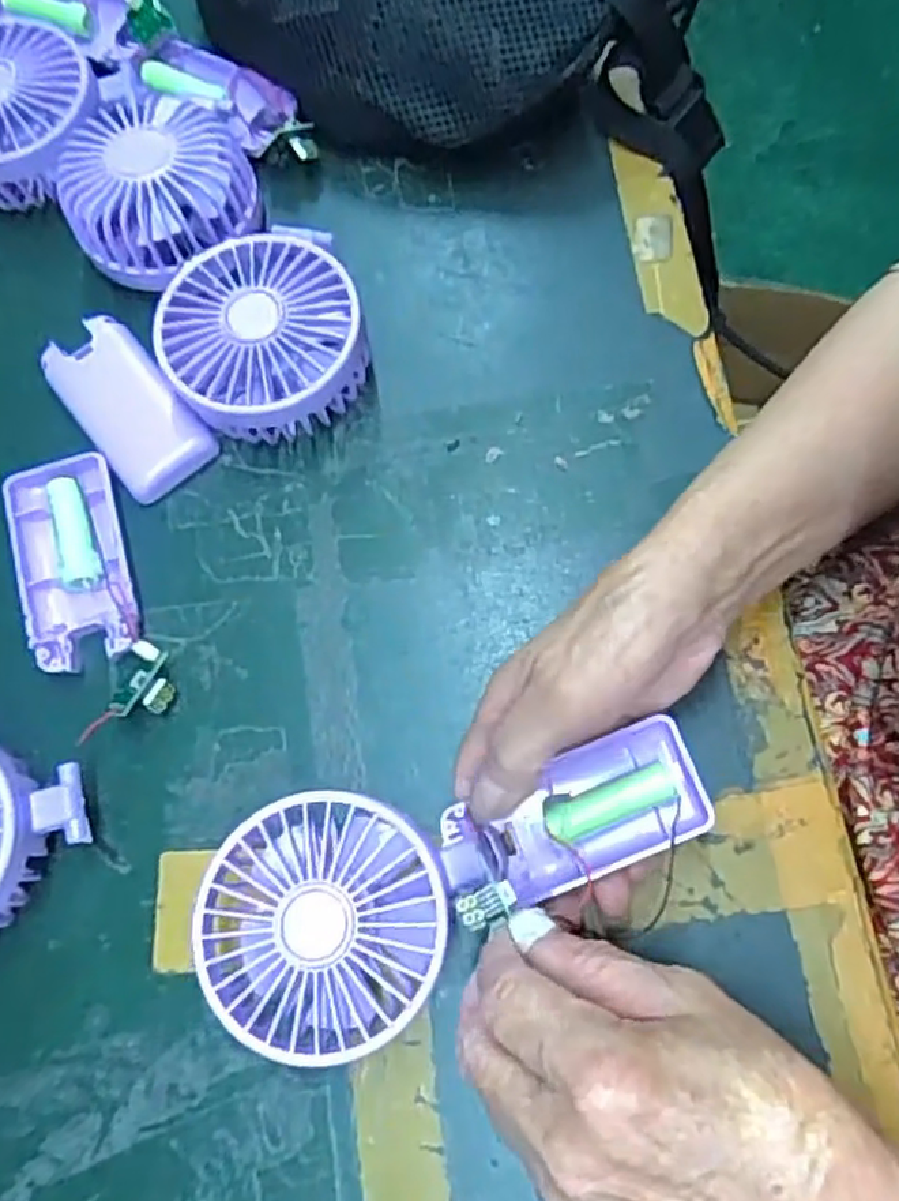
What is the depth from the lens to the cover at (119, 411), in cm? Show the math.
Opposite edges: (84, 321), (197, 473)
Physical size across the line of sight ≈ 8.5 cm
Size in the image = √((197 - 84)² + (473 - 321)²) = 189 px
Focal length ≈ 900 px
Depth = focal length · physical size / size in the image = 900 · 8.5 / 189 = 40.5 cm
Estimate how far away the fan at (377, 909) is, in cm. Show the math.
Opposite edges: (216, 1017), (671, 716)
Physical size across the line of sight ≈ 19.2 cm
Size in the image = √((671 - 216)² + (1017 - 716)²) = 546 px
Depth = focal length · physical size / size in the image = 900 · 19.2 / 546 = 31.6 cm
